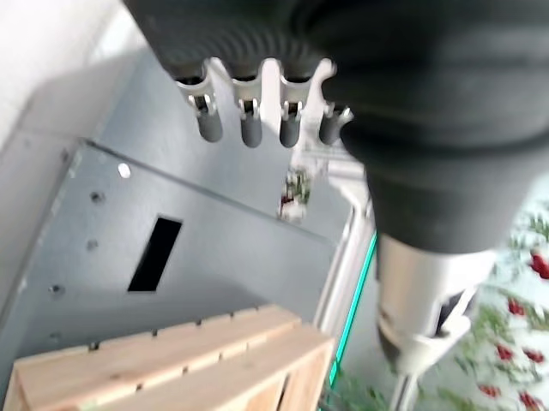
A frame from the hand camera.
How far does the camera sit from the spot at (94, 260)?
About 29.2 centimeters from the camera.
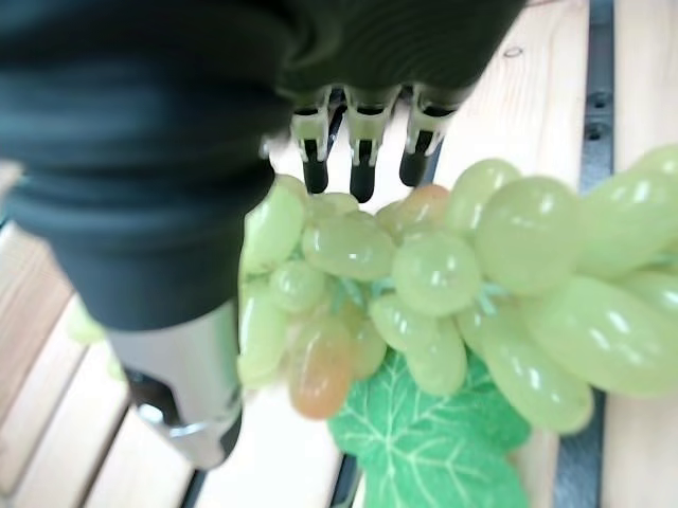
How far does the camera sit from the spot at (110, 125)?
About 4.0 centimeters from the camera.
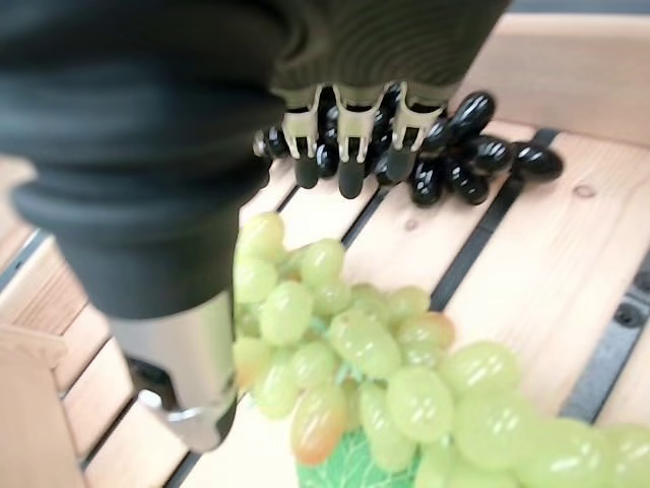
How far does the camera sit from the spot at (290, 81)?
About 7.5 centimeters from the camera.
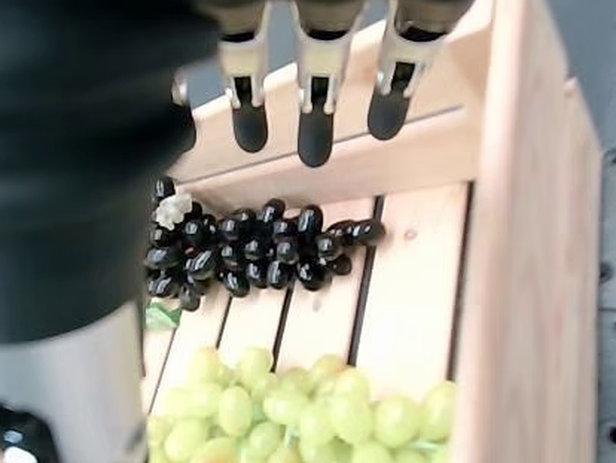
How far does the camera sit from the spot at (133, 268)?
About 6.3 centimeters from the camera.
